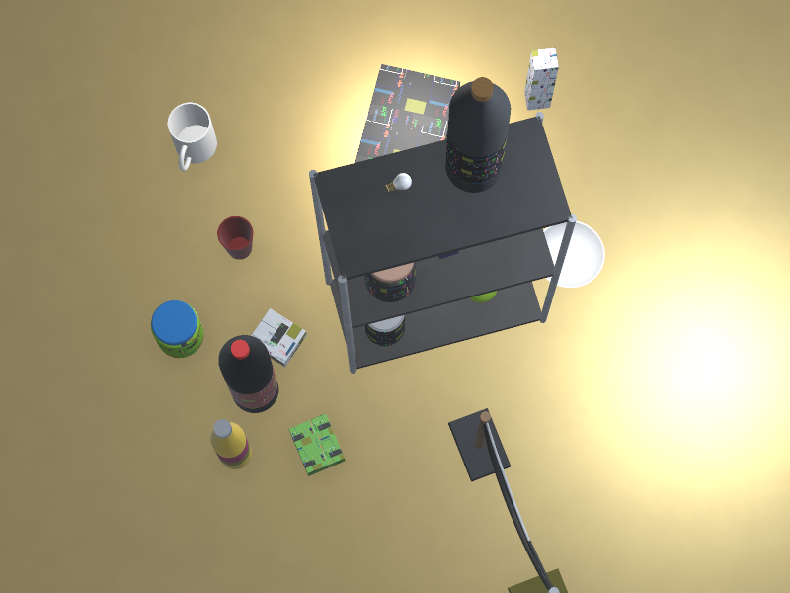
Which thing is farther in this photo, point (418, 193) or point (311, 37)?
point (311, 37)

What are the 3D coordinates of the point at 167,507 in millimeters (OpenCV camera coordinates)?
(-414, 384, 3121)

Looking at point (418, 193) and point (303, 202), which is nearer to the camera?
point (418, 193)

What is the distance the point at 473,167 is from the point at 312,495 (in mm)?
840

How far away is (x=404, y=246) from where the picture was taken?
2.636 m

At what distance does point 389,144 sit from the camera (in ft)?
10.654

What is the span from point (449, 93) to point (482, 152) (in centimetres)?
80.1

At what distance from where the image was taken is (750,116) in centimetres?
332.6

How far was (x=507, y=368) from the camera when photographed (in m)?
3.190

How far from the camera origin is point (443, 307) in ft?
10.532

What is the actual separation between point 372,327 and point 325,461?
0.259 meters

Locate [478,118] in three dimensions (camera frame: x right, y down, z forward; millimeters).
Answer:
(117, -251, 2411)

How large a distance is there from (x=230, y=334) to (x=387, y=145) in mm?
464

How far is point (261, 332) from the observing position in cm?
318.1

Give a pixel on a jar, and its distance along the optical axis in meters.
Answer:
(177,329), 3.110 meters

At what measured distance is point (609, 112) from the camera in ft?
10.926

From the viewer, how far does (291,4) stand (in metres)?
3.398

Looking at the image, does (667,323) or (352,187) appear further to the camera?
(667,323)
